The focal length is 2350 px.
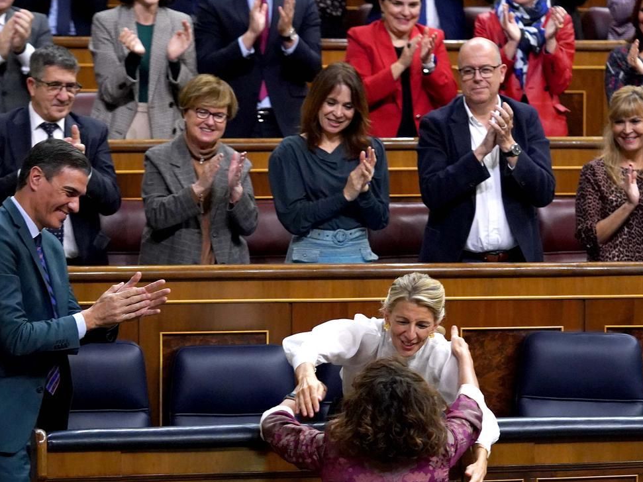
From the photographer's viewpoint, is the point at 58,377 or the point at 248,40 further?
the point at 248,40

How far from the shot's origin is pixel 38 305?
4.67 metres

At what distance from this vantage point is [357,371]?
17.1ft

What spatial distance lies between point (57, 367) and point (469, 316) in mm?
1744

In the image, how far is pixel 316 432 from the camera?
4.30 m

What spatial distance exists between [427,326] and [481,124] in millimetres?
1906

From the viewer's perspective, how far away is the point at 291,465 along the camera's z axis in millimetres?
4514

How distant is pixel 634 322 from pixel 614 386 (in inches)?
22.3

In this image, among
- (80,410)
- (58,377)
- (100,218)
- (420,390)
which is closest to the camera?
(420,390)

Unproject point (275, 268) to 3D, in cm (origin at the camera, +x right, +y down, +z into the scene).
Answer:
(-12, 7, 614)

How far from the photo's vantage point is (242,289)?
6154mm

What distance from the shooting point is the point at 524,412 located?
5968mm

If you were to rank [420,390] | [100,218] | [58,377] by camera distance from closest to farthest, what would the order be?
[420,390]
[58,377]
[100,218]

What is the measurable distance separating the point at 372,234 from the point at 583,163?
1090 mm

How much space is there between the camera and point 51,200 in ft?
15.1

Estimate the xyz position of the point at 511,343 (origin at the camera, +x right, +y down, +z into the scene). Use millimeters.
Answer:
(510, 275, 6300)

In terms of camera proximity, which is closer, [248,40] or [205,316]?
[205,316]

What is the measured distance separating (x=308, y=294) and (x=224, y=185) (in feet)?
1.72

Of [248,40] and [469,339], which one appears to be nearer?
[469,339]

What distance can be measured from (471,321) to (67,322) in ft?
6.51

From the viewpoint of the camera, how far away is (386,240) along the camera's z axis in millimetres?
7869

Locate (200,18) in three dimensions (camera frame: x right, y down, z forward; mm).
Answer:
(-438, -810, 8531)

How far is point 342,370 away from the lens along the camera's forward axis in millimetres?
5300
